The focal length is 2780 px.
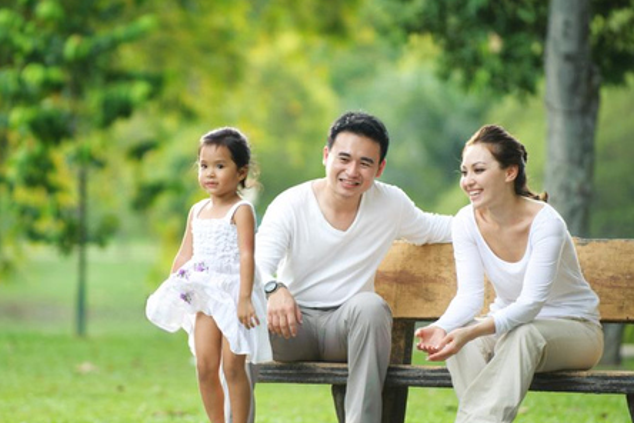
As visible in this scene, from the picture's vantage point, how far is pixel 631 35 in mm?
32011

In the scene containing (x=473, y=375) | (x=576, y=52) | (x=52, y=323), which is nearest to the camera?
(x=473, y=375)

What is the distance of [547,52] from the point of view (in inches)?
910

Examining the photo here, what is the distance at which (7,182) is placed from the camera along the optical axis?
32.6m

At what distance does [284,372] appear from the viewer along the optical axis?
11.2m

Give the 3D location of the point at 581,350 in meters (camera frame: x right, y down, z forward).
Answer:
(1.02, 0.54, 10.74)

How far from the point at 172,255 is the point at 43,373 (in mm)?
26680

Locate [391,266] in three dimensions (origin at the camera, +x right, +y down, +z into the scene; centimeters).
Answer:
(33, 24, 1237)

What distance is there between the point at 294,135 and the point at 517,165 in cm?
5446

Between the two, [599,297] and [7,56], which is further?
[7,56]

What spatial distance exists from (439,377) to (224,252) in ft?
3.24

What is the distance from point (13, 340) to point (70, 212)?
4.39 metres

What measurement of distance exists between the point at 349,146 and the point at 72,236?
22264mm

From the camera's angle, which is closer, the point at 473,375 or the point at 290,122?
the point at 473,375

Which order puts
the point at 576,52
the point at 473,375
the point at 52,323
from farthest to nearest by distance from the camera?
the point at 52,323 → the point at 576,52 → the point at 473,375

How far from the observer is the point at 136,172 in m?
45.8

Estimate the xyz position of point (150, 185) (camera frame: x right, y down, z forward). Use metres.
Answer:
(-2.03, -0.32, 33.77)

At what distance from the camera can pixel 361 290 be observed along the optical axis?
37.7ft

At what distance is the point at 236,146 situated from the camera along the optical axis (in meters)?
11.0

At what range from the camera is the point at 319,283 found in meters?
11.5

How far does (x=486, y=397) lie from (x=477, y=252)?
2.51ft

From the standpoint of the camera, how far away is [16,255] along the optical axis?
1677 inches

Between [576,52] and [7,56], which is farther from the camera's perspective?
[7,56]
